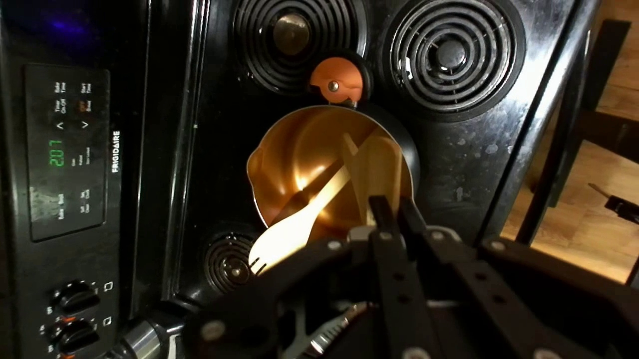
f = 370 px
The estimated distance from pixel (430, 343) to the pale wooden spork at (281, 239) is 17.8 inches.
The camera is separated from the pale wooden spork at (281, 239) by 20.3 inches.
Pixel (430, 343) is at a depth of 2.9 inches.
